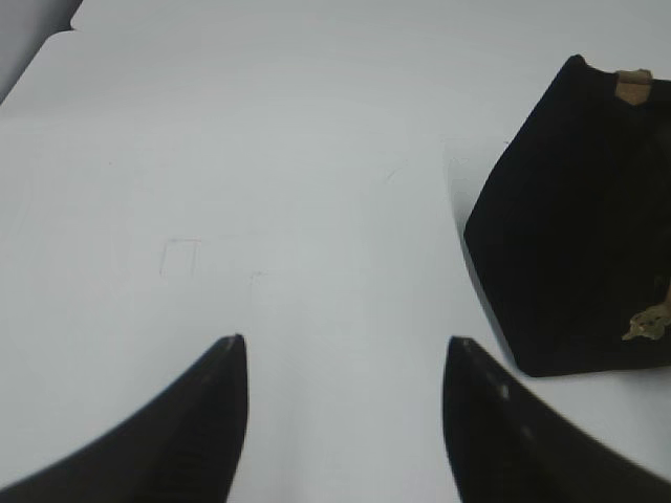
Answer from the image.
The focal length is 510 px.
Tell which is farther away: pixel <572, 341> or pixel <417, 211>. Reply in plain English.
When pixel <572, 341> and pixel <417, 211> are compared by camera distance, the farther is pixel <417, 211>.
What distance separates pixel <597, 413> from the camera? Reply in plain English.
Along the camera's viewing axis, pixel <597, 413> is 38.4 cm out.
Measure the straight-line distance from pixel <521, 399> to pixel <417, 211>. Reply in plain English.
Straight-line distance, pixel <521, 399> to pixel <417, 211>: 43.5 cm.
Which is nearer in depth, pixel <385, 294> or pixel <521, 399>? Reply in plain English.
In the depth comparison of pixel <385, 294> and pixel <521, 399>, the closer one is pixel <521, 399>.
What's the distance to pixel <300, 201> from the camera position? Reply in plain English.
The range from the camera to pixel <300, 201> is 51.9 cm.
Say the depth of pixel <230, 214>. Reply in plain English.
Pixel <230, 214> is at a depth of 50.2 cm.
